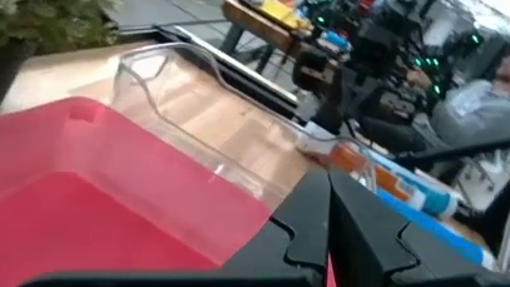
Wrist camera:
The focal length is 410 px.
the pink tray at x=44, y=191 offset from fingertips: 20.9 cm left; 10.5 cm down; 18.2 cm forward
